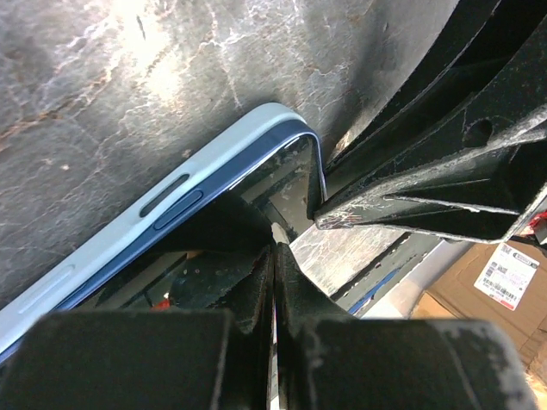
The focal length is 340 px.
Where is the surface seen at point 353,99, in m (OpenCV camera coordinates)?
(0.035, -0.046, 0.147)

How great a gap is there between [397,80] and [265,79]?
3.21 inches

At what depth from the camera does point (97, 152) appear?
0.293 ft

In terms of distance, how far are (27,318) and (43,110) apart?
2.34 inches

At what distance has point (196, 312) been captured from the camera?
35mm

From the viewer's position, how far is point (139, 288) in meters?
0.12

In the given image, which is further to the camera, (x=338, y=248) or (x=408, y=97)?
(x=338, y=248)

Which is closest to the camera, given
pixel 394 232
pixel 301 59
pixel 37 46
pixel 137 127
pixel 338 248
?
pixel 37 46

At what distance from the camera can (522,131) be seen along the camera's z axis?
87 mm

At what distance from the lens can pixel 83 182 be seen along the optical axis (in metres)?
0.09

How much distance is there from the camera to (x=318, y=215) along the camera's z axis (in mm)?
152

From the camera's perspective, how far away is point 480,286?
0.63 metres

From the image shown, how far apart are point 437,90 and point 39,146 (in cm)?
12.2

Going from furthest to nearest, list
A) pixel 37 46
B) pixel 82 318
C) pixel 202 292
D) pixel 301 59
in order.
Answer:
pixel 202 292
pixel 301 59
pixel 37 46
pixel 82 318

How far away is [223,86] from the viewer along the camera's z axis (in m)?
0.10

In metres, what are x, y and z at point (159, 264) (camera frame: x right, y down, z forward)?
(-0.039, 0.020, 0.116)

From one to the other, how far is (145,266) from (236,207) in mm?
36

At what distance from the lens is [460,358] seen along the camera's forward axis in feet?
0.10

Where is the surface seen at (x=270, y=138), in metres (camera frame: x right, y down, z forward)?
(-0.001, -0.021, 0.105)

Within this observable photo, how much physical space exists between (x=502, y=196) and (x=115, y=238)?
0.14 metres

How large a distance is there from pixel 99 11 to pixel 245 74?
0.04 meters

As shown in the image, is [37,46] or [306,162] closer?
[37,46]

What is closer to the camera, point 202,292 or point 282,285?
point 282,285
